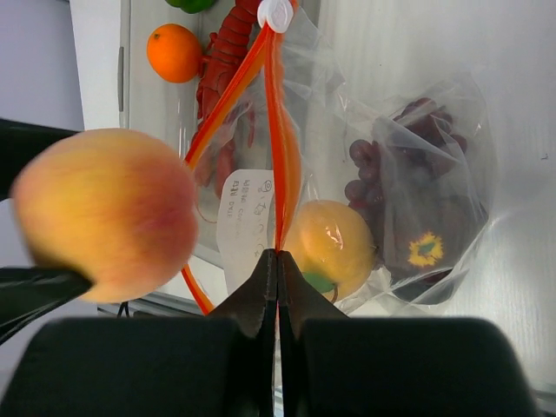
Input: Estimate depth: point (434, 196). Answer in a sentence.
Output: The distance from the camera to point (434, 196) is 0.299 metres.
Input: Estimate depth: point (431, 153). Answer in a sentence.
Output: Measured from the camera, point (431, 153) is 0.307 metres away.
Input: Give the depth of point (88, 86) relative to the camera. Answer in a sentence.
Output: The range from the camera to point (88, 86) is 0.768 metres.
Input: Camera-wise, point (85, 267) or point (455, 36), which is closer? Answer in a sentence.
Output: Between point (85, 267) and point (455, 36), the lens is nearest to point (85, 267).
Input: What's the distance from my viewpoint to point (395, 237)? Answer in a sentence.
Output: The camera depth at point (395, 237) is 0.289 metres.
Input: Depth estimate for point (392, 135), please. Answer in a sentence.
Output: The distance from the camera to point (392, 135) comes out to 0.327 metres.
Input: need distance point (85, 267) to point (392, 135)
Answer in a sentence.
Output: The Euclidean distance from point (85, 267) to point (392, 135) measures 0.283 metres.
